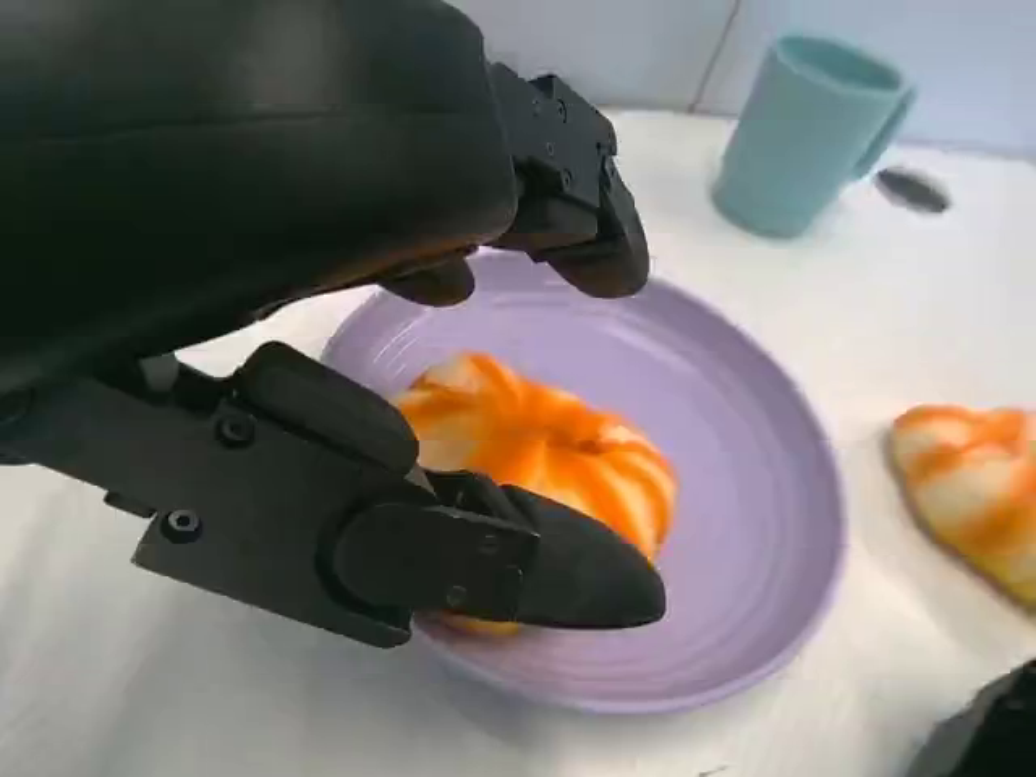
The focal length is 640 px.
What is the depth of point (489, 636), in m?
0.197
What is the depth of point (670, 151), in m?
0.444
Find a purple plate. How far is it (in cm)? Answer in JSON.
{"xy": [750, 559], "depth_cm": 23.7}
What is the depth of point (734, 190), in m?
0.395
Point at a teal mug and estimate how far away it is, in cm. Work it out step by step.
Pixel: (826, 109)
Edges: (765, 236), (854, 48)
Span in pixels = √((854 − 765)² + (236 − 48)²) = 208 px
Real span ≈ 11.9 cm
Distance = focal length × real span ÷ span in pixels = 640 × 11.9 ÷ 208 = 36.6 cm
